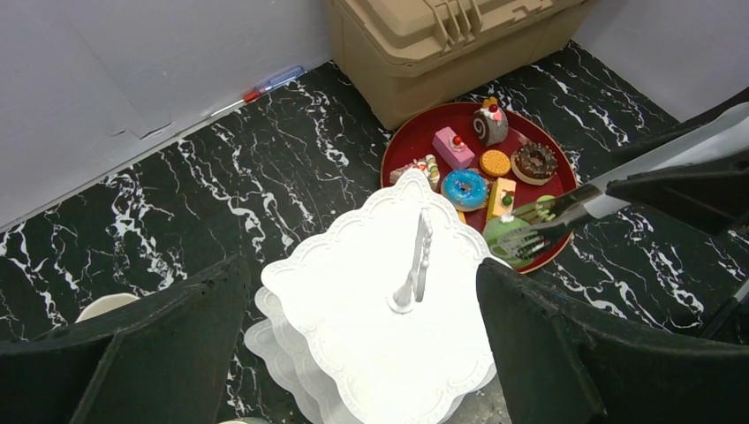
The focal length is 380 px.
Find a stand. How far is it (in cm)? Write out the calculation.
Location: (389, 336)
Endpoints: (318, 235), (459, 404)
Size in pixels = sqrt((459 - 318)**2 + (404 - 235)**2) = 220 px
Physical size ~ 14.6 cm
Depth = focal length * physical size / size in pixels = 380 * 14.6 / 220 = 25.2 cm
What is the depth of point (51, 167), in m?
0.549
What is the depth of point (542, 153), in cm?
59.5
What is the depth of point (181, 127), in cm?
62.9
